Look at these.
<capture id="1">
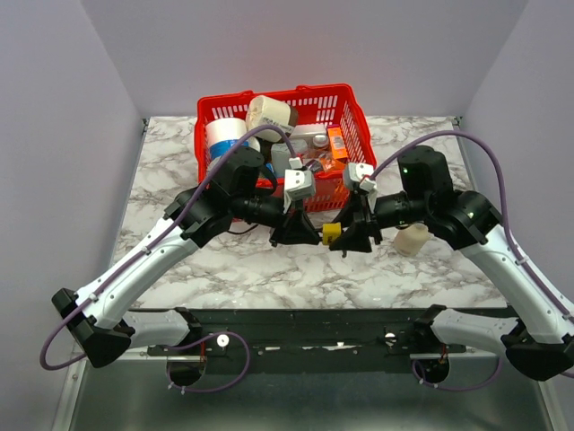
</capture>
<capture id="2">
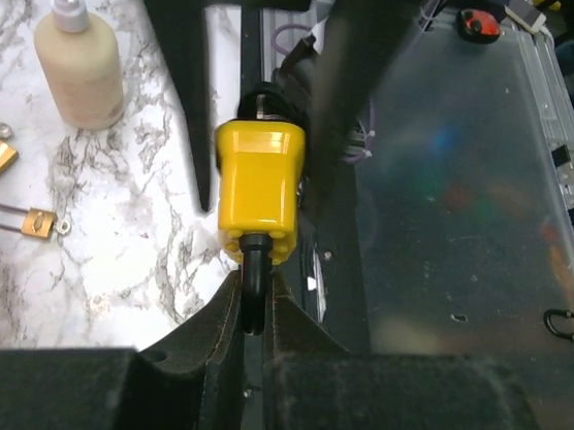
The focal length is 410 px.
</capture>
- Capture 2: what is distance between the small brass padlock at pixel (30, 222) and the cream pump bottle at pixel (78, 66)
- 17.0 centimetres
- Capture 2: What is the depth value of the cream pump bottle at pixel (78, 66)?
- 38.8 centimetres
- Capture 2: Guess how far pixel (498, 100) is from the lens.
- 72.2 centimetres
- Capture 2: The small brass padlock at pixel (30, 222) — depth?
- 41.8 centimetres
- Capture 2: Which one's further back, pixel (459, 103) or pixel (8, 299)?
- pixel (459, 103)
